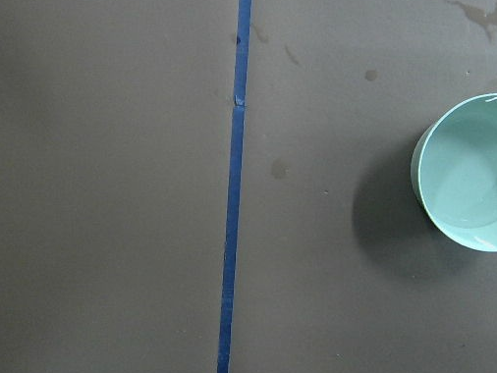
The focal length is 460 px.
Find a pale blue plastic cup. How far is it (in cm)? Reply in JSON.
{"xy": [488, 161], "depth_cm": 37.7}
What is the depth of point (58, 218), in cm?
37.1
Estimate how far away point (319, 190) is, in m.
0.378
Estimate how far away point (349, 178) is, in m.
0.378
